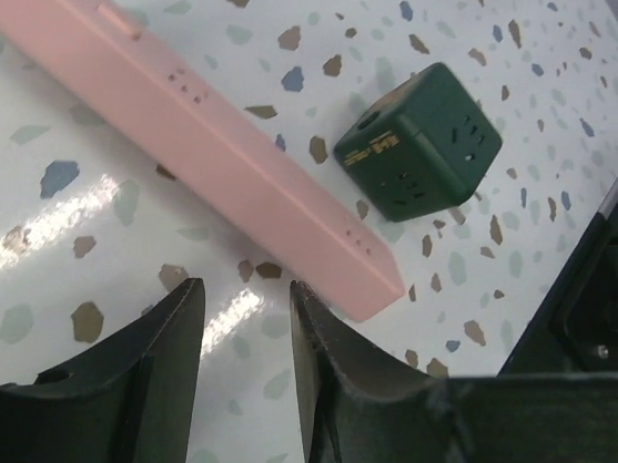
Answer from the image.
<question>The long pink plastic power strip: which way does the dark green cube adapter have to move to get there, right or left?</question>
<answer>Left.</answer>
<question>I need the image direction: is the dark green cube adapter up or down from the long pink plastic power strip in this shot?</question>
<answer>Down.</answer>
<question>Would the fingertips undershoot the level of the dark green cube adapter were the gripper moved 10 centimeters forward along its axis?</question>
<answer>Nope.</answer>
